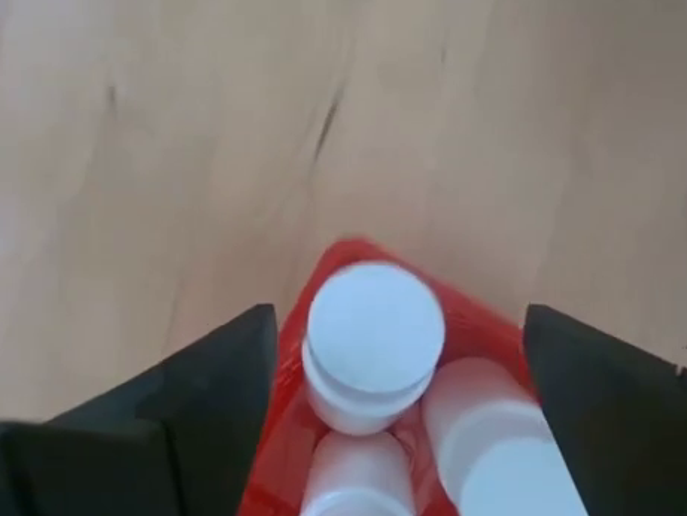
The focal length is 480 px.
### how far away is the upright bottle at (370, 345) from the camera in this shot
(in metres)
approx. 0.119 m

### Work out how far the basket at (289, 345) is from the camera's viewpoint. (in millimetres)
approx. 196 mm

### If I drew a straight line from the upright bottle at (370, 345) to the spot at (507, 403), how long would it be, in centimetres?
approx. 5.0 cm

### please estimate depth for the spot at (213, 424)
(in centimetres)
approx. 7.6 cm

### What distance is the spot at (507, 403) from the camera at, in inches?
approx. 5.5 in

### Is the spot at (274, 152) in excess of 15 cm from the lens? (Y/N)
Y

